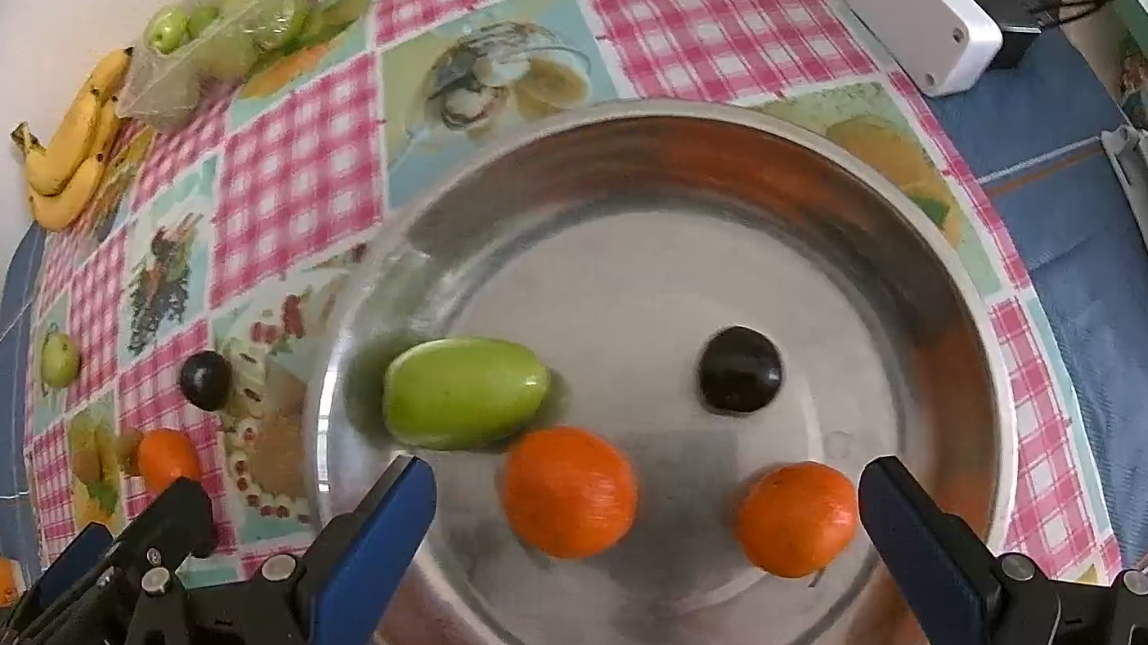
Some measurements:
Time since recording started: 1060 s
**Question:** Give your best guess for how wide the dark plum @ 738,370 is. I need it in centimeters. Just the number.
**Answer:** 2.7

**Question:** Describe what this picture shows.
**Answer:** A gripper is held over a round metal pan with several fruits in it, on a table with a patterned cloth and more fruit around.

**Question:** Which one is deeper in the image, the round metal tray @ 809,181 or the green fruit @ 460,392?
**Answer:** round metal tray

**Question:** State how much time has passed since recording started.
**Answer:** 1060 s

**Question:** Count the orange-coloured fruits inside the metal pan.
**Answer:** There are two orange-coloured fruits inside the pan.

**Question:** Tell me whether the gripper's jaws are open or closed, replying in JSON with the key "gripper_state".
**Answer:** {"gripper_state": "open"}

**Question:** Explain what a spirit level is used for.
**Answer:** A spirit level is used to check whether a surface is perfectly horizontal or vertical.

